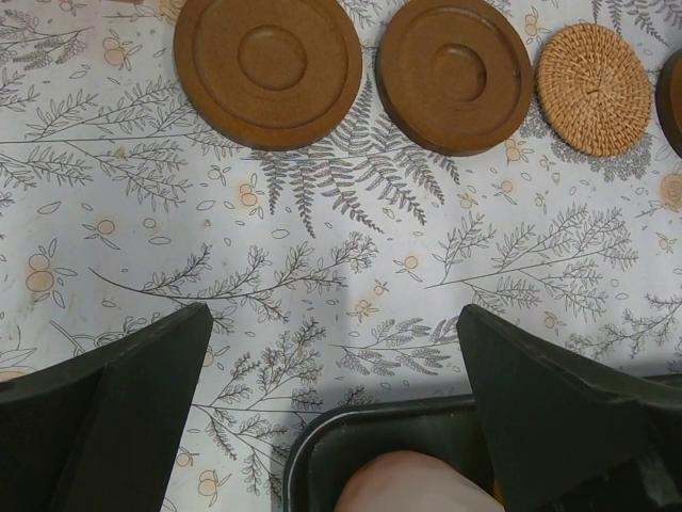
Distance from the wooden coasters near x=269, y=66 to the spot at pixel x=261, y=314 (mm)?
146 mm

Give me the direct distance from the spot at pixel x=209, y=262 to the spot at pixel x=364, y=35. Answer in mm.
175 mm

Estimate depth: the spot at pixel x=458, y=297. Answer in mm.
266 mm

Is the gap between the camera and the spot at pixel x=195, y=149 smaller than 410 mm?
yep

